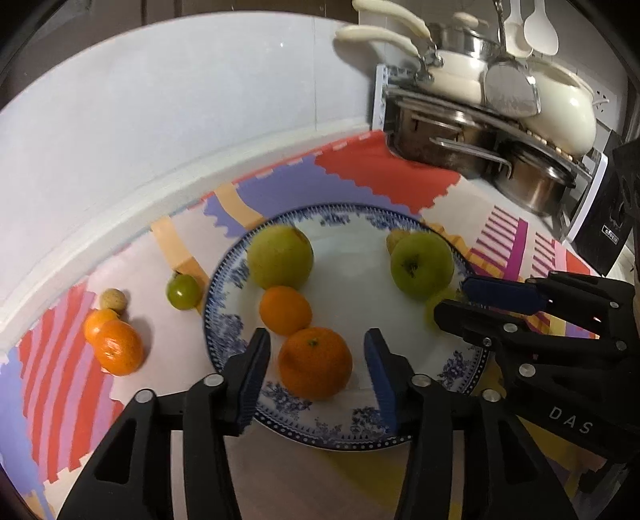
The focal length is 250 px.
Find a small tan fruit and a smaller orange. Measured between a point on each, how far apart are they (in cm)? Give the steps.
Small tan fruit: at (113, 299), depth: about 16.1 cm
Smaller orange: at (285, 309), depth: about 14.8 cm
Gap in the image plane: about 16.0 cm
Depth gap = 16.1 - 14.8 = 1.3 cm
Total distance = sqrt(gap in the image plane^2 + depth gap^2) = sqrt(16.0^2 + 1.3^2) = 16.1 cm
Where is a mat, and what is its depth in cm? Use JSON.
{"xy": [384, 176], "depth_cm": 32.5}
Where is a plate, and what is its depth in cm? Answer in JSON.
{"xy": [340, 434], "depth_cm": 11.0}
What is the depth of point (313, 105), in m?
0.310
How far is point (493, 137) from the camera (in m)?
0.288
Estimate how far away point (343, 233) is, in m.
0.228
